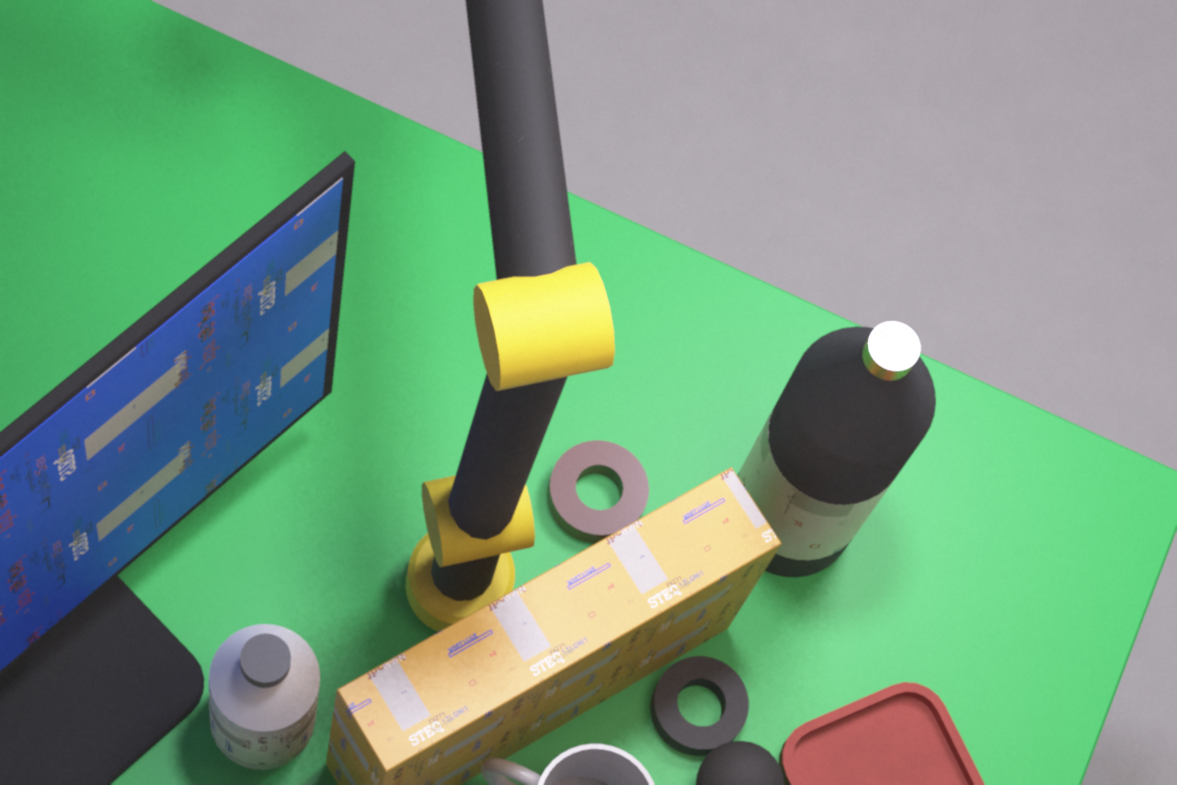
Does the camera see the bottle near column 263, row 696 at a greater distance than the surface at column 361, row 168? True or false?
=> False.
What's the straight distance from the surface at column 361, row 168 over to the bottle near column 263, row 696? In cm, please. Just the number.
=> 43
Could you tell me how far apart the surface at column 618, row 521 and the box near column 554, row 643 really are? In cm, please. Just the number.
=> 22
